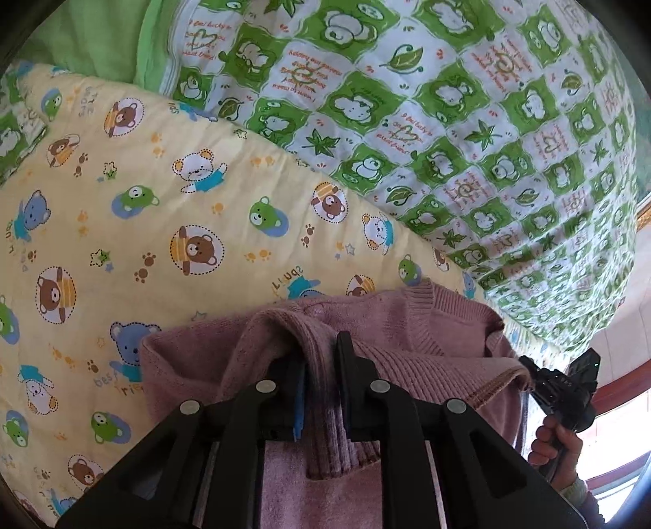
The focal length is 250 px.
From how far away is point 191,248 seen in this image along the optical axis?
135mm

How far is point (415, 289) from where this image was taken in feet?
0.700

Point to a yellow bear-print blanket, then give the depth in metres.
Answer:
(142, 227), 0.124 metres

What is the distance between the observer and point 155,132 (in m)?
0.136

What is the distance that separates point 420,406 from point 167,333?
12.1 cm

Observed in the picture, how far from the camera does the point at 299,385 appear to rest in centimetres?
8.1

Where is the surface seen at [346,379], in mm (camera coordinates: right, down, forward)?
(9, 38, 83)

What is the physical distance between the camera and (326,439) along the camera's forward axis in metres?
0.090

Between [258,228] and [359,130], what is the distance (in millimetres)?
105

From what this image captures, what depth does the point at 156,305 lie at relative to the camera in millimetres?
120

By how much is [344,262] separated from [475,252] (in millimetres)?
179

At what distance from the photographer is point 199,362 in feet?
0.380

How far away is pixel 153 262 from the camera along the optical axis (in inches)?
4.87

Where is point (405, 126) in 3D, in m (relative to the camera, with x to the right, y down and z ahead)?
(0.063, -0.108, 0.157)

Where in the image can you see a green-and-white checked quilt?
(447, 121)

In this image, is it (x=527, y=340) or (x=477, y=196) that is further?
(x=527, y=340)

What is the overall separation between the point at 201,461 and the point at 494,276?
0.362 meters

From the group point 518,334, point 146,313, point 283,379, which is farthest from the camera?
point 518,334

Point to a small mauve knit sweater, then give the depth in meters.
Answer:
(411, 325), 0.198 meters

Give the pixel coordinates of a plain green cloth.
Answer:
(94, 36)

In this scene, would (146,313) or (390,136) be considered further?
(390,136)
